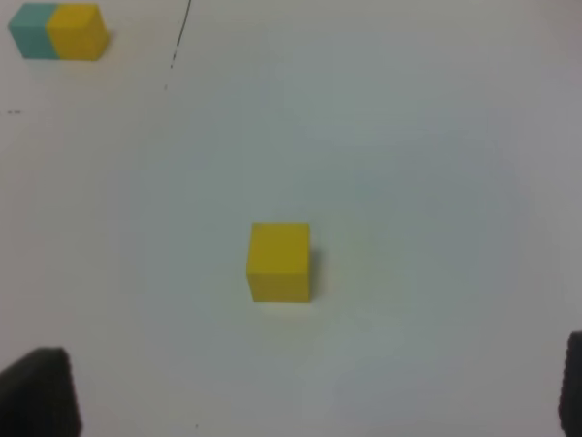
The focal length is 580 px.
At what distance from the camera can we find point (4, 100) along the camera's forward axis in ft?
1.89

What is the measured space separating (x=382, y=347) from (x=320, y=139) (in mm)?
202

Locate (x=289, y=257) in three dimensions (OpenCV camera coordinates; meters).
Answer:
(-0.001, 0.026, 0.385)

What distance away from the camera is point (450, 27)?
0.59 metres

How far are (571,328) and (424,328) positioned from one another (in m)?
0.09

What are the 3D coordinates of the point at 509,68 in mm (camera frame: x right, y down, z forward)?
(202, -138, 545)

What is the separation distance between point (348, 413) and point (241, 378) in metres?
0.07

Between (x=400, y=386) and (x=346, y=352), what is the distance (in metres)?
0.04

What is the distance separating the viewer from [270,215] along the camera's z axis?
45.7 cm

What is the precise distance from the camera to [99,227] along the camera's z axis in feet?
1.52

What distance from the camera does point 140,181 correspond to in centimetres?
49.2

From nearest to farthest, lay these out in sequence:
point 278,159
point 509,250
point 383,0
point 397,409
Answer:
point 397,409
point 509,250
point 278,159
point 383,0

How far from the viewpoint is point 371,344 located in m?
0.38

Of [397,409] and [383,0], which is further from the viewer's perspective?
[383,0]

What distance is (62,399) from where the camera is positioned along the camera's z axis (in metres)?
0.11

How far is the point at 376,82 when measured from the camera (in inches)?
21.64

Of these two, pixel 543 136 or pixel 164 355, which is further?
pixel 543 136

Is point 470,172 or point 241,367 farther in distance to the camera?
point 470,172

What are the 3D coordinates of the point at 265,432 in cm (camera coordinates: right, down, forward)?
(-1.5, 12.7, 34.9)

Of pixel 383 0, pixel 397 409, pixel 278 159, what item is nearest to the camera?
pixel 397 409

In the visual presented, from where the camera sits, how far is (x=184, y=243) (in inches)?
17.58

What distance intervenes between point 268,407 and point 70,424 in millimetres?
255

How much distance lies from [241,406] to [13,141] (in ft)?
1.11
